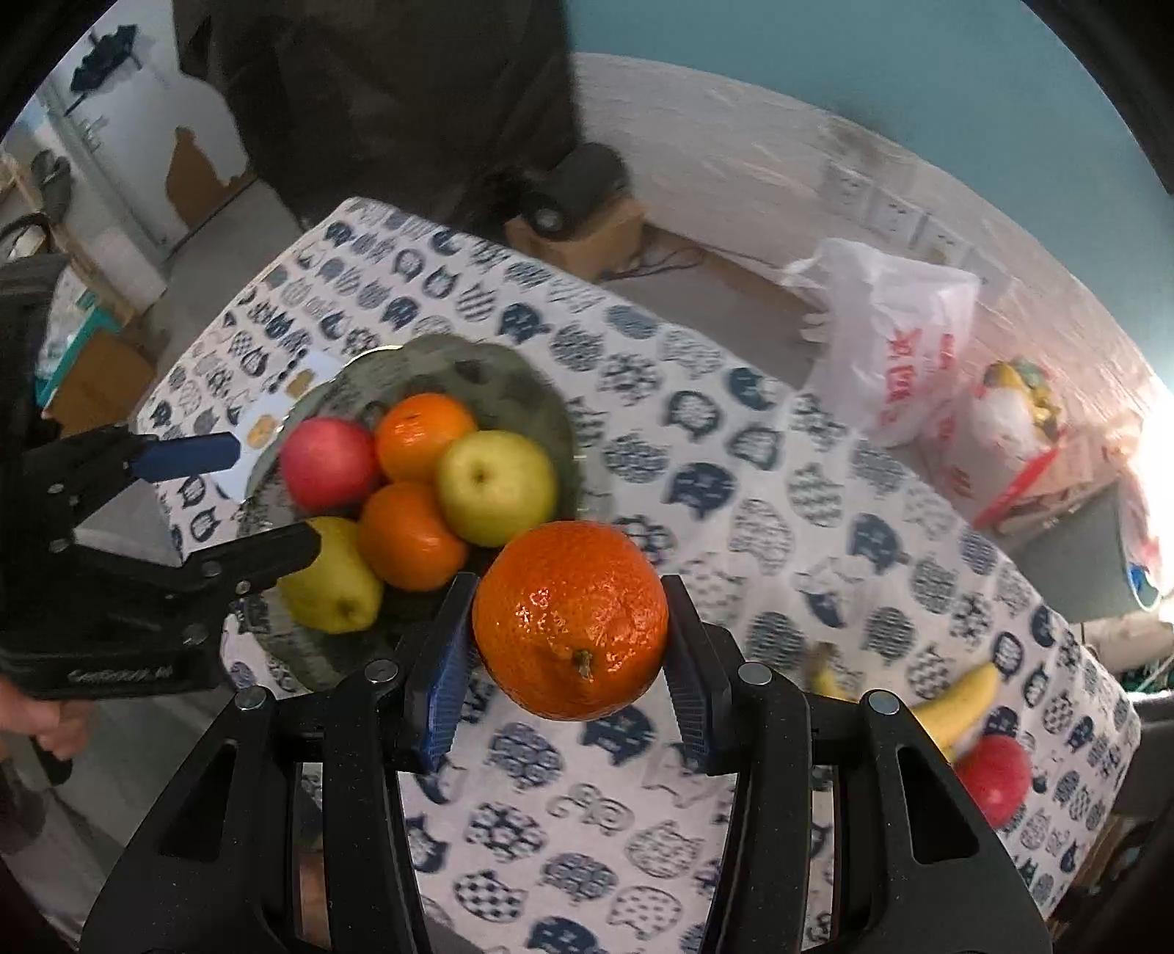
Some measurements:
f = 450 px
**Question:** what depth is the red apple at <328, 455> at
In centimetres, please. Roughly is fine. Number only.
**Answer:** 26

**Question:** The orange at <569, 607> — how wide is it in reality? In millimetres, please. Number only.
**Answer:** 43

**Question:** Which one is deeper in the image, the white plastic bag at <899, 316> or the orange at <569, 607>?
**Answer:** white plastic bag

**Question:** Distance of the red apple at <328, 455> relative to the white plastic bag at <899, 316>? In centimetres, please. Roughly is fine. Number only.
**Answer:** 67

